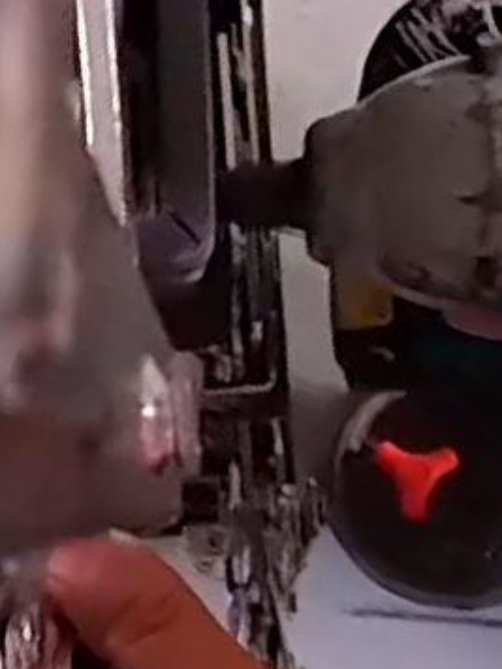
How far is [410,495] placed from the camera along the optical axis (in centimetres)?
84.3

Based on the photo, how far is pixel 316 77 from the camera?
98.2 centimetres

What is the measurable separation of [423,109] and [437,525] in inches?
24.48

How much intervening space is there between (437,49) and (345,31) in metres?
0.370

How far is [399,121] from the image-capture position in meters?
0.263

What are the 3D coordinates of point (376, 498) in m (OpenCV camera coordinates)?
(0.090, 0.118, 0.843)

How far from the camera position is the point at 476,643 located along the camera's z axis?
84.9 cm

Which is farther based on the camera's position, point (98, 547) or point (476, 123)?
point (476, 123)

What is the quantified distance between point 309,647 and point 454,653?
105 millimetres

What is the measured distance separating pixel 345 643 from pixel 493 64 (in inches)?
25.62

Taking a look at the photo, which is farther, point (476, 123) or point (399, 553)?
point (399, 553)

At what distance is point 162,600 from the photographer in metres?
0.226

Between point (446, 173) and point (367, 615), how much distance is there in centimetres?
64.7

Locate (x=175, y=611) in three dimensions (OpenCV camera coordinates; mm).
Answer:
(-15, 54, 227)

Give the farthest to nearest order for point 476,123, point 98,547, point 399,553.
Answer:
point 399,553 > point 476,123 > point 98,547

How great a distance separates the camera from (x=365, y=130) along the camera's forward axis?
26.6 cm

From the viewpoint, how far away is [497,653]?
847mm

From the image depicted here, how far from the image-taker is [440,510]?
847 millimetres

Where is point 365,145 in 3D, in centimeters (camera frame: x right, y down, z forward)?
(2.5, -4.2, 26.4)

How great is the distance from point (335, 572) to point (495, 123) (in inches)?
25.52

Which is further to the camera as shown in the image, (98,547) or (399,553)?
(399,553)

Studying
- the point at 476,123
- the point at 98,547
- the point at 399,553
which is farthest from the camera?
the point at 399,553

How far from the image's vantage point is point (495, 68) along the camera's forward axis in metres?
0.262
